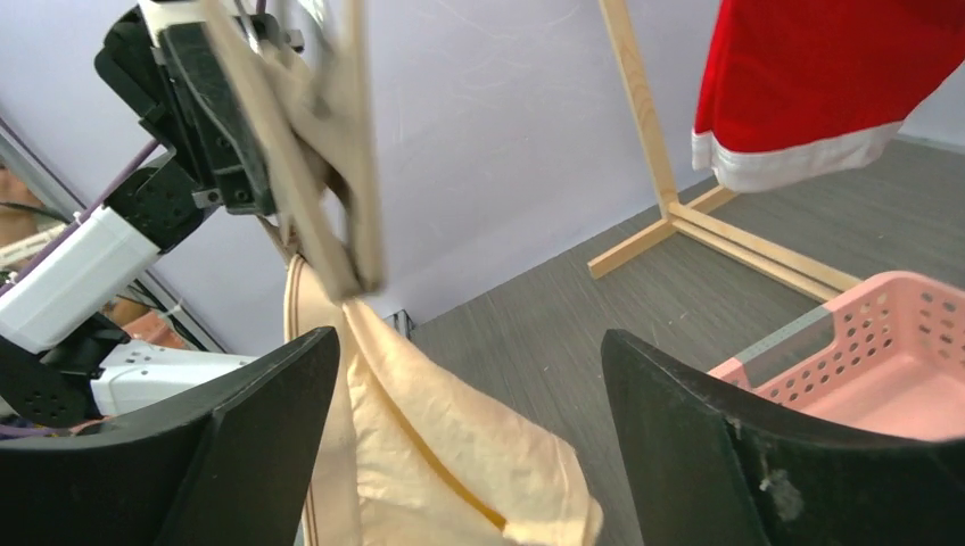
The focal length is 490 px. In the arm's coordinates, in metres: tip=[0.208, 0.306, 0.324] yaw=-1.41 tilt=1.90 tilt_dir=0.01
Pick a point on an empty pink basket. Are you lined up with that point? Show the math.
Empty pink basket: at (865, 364)
Spot straight below the gripper: below the image
Error right in the image ≈ 0.228 m
Error up in the image ≈ 0.191 m
Image right, in the arm's axes = (cos(yaw), sin(yaw)) = (cos(-1.41), sin(-1.41)) = (0.160, -0.987)
Image up, in the arm's axes = (-sin(yaw), cos(yaw)) = (0.987, 0.160)
Move = error right × image right + error up × image up = 0.228 × (0.160, -0.987) + 0.191 × (0.987, 0.160) = (0.225, -0.194) m
Goal = tip + move = (0.208, 0.306) + (0.225, -0.194) = (0.433, 0.112) m
Length of the move = √(0.225² + (-0.194)²) = 0.297 m
Lined up (within 0.02 m)? 0.297 ≥ 0.02, so no
